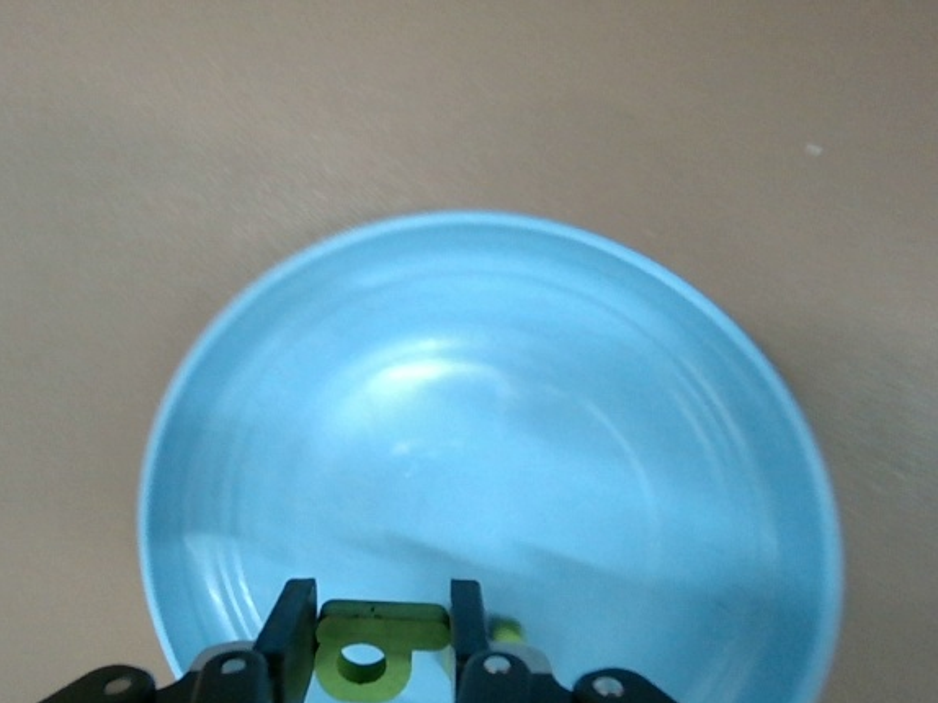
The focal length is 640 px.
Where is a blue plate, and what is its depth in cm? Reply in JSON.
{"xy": [492, 399], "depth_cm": 19.1}
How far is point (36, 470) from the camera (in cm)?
22.8
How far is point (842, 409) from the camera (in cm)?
17.9
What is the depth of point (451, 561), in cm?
20.0
